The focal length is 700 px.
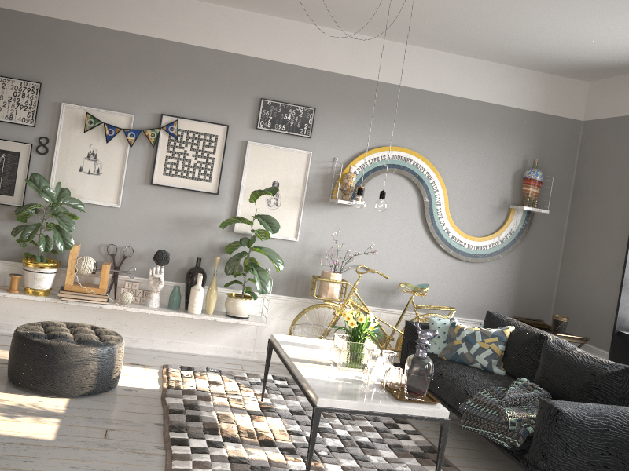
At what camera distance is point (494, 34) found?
5.49 metres

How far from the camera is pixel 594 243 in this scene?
631cm

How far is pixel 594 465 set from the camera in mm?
3854

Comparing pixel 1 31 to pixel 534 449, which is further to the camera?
pixel 1 31

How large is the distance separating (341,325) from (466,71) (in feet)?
8.53

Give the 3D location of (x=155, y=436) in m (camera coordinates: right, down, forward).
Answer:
(-0.91, 1.15, 4.01)

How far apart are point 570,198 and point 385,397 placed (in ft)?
12.7

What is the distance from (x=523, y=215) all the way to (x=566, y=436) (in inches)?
124

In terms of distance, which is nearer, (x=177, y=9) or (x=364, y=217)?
(x=177, y=9)

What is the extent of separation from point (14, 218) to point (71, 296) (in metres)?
0.83

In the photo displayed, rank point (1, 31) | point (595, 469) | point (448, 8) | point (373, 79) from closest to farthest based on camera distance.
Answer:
1. point (595, 469)
2. point (448, 8)
3. point (1, 31)
4. point (373, 79)

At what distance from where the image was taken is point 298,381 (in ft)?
12.8

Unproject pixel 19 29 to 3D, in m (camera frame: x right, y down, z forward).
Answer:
(-2.39, -1.67, 5.51)

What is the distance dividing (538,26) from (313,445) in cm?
347

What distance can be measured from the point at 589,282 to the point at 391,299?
5.77 feet

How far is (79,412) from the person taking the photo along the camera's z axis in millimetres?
4182

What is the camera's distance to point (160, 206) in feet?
19.3

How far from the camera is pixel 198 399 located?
4746 millimetres

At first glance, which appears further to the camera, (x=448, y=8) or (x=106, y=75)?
(x=106, y=75)

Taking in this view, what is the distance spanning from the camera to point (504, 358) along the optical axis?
5.31m

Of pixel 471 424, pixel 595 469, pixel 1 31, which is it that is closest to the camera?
pixel 595 469

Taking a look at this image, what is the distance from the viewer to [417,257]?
21.2 feet

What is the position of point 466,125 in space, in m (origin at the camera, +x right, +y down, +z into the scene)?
(1.41, -1.02, 6.45)
